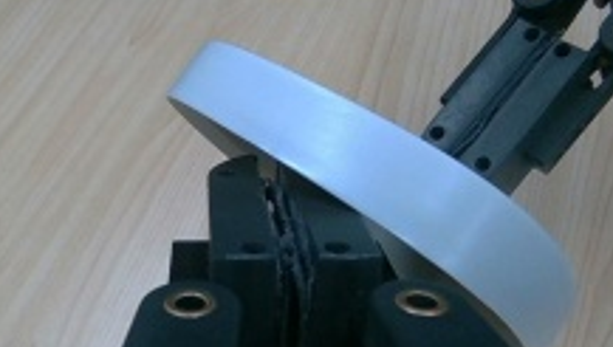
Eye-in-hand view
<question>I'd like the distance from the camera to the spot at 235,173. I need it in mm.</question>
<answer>111 mm</answer>
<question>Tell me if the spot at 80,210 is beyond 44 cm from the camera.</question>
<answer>No</answer>
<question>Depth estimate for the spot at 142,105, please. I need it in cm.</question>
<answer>36.7 cm</answer>
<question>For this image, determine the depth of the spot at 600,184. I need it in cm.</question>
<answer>29.3 cm</answer>
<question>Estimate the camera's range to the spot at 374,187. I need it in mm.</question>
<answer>97 mm</answer>
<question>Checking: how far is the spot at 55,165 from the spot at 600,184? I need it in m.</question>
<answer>0.280 m</answer>
